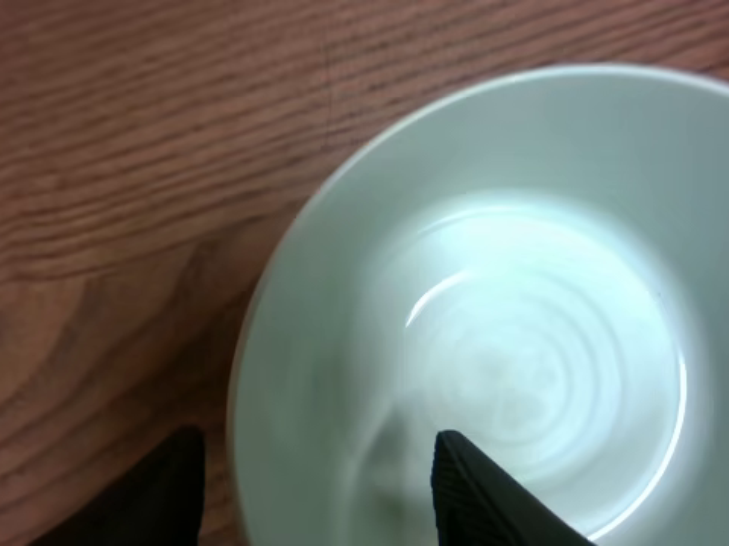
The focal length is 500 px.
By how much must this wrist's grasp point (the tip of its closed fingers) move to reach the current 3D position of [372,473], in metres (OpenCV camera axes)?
(0.011, 0.014, 0.022)

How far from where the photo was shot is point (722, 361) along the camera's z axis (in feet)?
0.378

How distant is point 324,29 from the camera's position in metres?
0.131

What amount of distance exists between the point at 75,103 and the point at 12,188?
2.9cm

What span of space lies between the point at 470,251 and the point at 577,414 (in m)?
0.046

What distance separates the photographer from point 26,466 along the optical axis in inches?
4.86

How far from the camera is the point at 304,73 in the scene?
0.427ft

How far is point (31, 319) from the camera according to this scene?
125 mm

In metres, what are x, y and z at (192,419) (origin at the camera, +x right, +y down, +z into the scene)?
(-0.045, 0.038, 0.125)

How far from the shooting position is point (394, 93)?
0.131m

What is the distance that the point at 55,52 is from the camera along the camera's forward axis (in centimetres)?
12.8

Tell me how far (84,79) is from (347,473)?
4.89 inches

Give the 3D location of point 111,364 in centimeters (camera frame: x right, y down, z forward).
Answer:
(-6.7, 2.4, 12.5)

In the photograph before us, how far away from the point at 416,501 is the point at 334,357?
0.042 m

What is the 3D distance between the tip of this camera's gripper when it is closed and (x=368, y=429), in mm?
24

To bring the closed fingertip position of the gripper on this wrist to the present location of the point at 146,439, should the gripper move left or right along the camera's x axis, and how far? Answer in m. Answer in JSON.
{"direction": "left", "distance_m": 0.048}

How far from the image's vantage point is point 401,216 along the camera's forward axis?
111 mm

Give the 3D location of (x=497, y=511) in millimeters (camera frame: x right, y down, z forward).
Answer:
(17, 31, 65)

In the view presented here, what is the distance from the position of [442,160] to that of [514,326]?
43mm

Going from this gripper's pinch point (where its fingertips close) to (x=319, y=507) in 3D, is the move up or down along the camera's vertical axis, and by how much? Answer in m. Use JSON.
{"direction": "down", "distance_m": 0.018}

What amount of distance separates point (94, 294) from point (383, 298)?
0.077m

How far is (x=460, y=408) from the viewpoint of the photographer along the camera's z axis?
0.119 m
